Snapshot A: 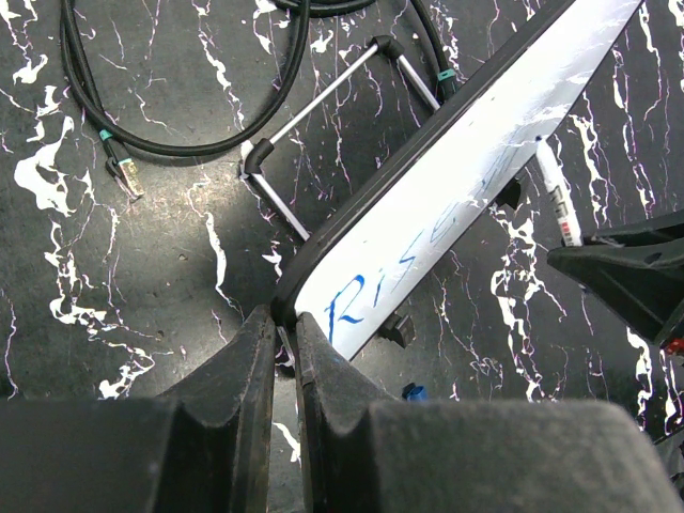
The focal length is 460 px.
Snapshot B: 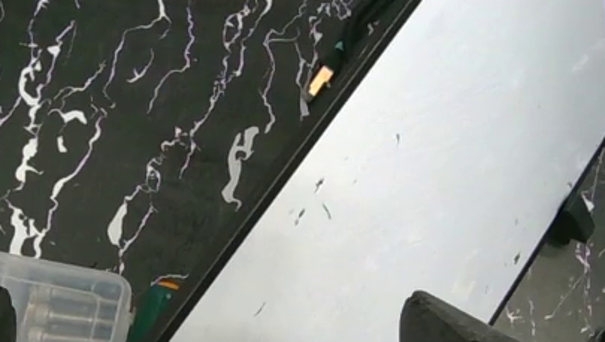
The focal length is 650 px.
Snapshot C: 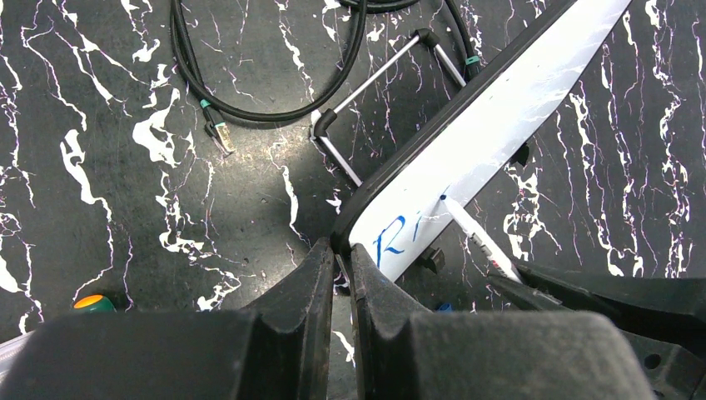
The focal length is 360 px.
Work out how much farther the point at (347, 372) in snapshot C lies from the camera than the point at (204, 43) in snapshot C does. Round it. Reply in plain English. About 5 centimetres further away.
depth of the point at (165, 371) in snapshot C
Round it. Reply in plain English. It's roughly 3 centimetres from the lens.
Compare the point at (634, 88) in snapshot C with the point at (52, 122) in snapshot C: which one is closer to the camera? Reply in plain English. The point at (52, 122) in snapshot C.
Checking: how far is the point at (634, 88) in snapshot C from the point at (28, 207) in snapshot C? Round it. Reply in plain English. They're about 63 centimetres apart.
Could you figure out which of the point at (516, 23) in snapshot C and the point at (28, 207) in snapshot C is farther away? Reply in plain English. My answer is the point at (516, 23) in snapshot C.
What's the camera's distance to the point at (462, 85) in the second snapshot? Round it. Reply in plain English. The depth is 26 centimetres.
